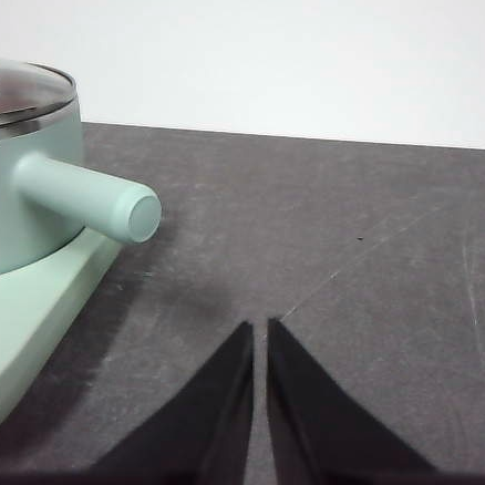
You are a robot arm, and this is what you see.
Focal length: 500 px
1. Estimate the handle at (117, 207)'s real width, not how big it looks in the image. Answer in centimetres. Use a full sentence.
The width across the handle at (117, 207) works out to 2.7 cm.
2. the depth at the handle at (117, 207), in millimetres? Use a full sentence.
Seen from the camera, the handle at (117, 207) lies at a depth of 241 mm.
